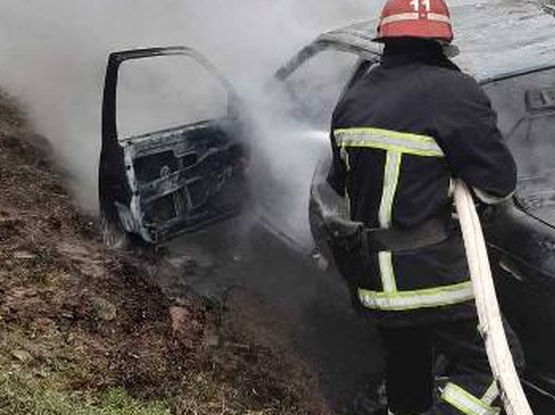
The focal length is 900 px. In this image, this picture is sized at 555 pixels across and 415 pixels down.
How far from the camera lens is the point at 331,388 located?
4211 mm

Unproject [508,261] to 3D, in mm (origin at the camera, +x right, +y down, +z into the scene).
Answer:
(867, 204, 3359)

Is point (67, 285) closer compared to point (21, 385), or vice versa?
point (21, 385)

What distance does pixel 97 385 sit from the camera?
3460 mm

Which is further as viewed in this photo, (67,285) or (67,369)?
(67,285)

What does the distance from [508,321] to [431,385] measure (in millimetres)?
455

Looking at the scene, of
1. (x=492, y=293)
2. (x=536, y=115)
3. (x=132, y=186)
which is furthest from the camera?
(x=132, y=186)

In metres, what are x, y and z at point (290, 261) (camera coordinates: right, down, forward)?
(0.07, 0.28, 4.68)

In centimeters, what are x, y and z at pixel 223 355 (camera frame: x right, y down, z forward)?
(-24, 66, 410)

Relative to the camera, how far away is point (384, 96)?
327 centimetres

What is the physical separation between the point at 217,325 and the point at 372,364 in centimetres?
77

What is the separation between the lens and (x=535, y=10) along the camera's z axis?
4.76 metres

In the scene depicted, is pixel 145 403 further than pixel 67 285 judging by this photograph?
No

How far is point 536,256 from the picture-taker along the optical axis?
10.6ft

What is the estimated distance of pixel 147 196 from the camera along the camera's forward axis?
4800 mm

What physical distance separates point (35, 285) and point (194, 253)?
1264mm

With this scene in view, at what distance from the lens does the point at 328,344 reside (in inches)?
178

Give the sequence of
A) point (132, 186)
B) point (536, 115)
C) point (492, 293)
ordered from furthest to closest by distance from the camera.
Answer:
point (132, 186), point (536, 115), point (492, 293)

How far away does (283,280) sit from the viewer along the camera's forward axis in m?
4.81

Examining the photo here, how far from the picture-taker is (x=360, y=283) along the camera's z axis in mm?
3497

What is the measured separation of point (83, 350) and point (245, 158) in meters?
1.67

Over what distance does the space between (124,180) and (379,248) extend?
1.84 m

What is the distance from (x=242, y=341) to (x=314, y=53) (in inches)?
62.9
